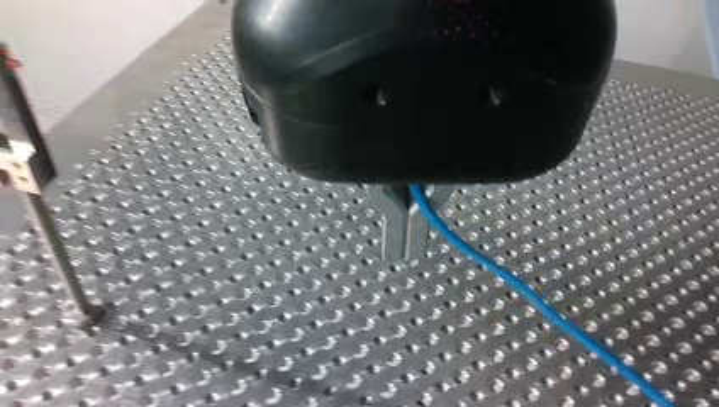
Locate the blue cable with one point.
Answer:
[509,280]

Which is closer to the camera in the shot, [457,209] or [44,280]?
[44,280]

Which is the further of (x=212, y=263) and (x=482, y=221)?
(x=482, y=221)

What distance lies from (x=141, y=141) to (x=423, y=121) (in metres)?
0.401

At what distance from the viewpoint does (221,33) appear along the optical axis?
0.595 metres

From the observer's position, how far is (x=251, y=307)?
0.322 metres

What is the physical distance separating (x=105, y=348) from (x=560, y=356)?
0.268 metres

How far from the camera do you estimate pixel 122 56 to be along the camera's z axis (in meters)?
1.422

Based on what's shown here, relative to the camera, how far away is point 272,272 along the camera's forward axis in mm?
343

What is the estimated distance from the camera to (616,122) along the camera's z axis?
0.536 metres

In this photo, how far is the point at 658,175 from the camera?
474mm

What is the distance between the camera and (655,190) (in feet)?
1.495

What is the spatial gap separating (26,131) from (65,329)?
0.449 ft

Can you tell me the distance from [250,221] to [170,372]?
0.412ft

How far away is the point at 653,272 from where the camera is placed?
0.382m

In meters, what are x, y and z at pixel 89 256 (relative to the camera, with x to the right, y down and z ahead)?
(-0.179, 0.027, 0.337)

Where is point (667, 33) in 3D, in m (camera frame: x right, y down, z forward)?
(0.536, -0.321, 0.913)

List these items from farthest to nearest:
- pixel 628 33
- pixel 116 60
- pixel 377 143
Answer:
pixel 116 60
pixel 628 33
pixel 377 143
